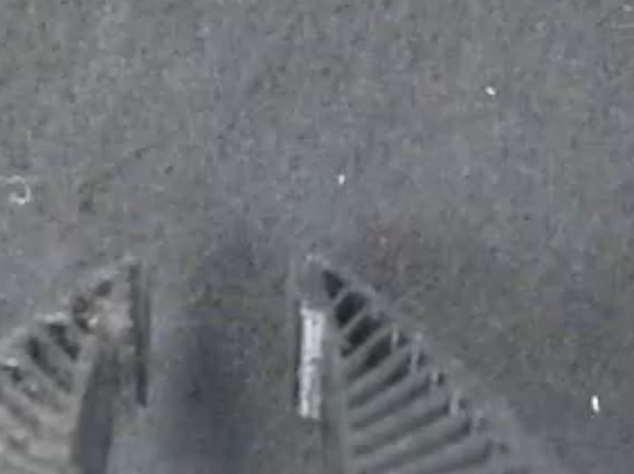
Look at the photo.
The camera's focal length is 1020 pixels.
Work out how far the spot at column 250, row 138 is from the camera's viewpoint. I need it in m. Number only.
0.137

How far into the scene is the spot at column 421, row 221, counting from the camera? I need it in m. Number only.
0.140

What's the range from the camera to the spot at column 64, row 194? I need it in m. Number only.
0.134

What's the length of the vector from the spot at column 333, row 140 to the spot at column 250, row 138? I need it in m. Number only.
0.011

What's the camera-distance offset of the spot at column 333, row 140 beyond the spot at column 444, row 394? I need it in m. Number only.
0.034

